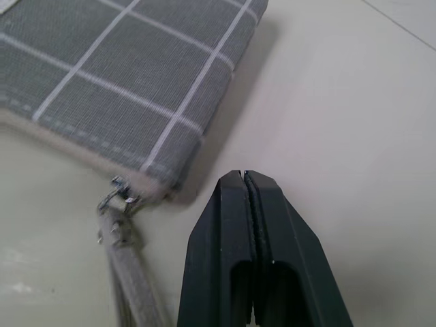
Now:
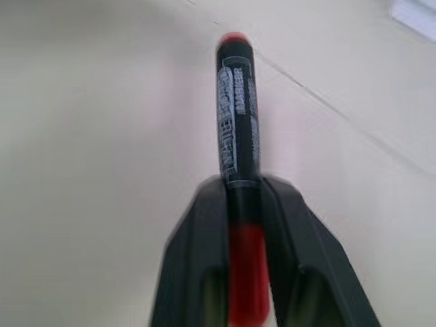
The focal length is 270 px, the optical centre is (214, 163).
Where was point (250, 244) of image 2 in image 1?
moved
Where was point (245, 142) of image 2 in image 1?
moved
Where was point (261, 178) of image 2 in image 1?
on the gripper
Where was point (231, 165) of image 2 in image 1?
moved
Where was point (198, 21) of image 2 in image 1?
out of view
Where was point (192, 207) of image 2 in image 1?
on the gripper
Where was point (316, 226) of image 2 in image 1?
on the gripper
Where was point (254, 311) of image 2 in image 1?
moved
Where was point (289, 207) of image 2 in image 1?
on the gripper
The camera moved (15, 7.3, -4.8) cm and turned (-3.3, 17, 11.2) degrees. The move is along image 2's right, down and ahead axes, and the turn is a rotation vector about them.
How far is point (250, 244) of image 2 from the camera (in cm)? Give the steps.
Match in image 1: it moved, so can't triangulate
Depth by eye ≈ 8.2 cm
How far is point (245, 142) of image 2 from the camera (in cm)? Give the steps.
Match in image 1: it moved, so can't triangulate
Depth by eye ≈ 9.6 cm
